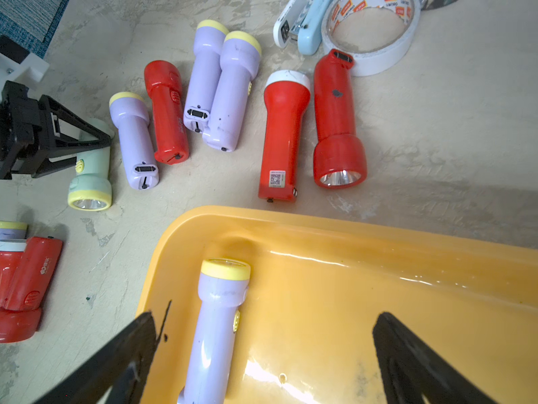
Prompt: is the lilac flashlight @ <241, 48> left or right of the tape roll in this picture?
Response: Left

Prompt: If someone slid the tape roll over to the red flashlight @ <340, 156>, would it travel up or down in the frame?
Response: Down

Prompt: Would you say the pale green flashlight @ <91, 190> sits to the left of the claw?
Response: Yes

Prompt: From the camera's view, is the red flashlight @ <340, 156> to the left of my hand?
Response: No

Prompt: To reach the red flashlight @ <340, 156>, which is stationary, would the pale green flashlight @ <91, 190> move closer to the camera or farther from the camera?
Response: Closer

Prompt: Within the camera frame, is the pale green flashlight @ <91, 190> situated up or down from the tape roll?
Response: Down

